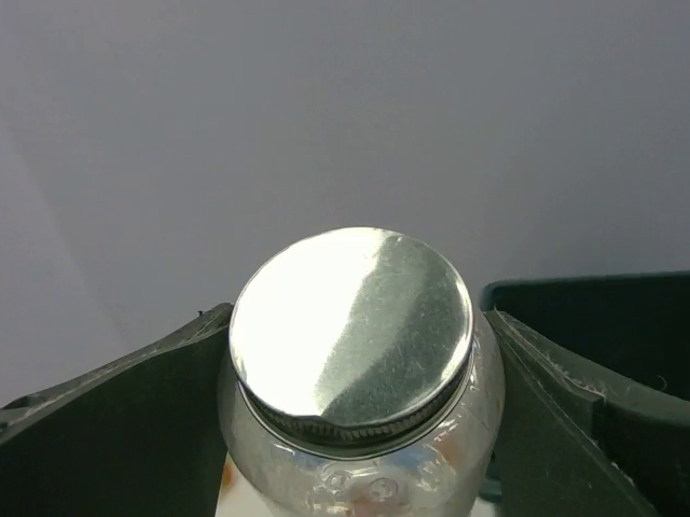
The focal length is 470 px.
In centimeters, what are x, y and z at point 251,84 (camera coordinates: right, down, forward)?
(-12.5, -23.4, 63.5)

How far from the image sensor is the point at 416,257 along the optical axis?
105mm

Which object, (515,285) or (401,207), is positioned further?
(401,207)

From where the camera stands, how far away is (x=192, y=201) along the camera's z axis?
0.75 meters

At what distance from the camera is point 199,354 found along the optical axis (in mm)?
108

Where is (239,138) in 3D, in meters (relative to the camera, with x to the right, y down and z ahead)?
(-0.150, -0.172, 0.678)

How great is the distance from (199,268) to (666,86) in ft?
2.37

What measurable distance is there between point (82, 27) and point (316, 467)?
0.76 m

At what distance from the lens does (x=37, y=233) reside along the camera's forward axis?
2.732ft

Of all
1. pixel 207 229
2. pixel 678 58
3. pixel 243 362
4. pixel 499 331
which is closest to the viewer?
pixel 243 362

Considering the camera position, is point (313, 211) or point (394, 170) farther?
point (313, 211)

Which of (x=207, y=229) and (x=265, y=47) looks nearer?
(x=265, y=47)

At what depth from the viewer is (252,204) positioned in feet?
2.38

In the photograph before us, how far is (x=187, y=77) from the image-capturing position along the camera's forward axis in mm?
653

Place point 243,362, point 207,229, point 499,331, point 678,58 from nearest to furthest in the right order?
point 243,362 < point 499,331 < point 678,58 < point 207,229

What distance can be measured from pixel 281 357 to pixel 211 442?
38 mm

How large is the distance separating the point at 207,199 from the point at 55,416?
71.3 cm

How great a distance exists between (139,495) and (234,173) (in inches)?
26.10

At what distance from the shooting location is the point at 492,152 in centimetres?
59.5

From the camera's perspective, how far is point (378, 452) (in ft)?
0.29

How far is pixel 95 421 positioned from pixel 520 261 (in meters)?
0.65

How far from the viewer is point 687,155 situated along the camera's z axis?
0.54 meters

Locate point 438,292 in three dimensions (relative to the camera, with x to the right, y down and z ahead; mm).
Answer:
(20, 7, 99)
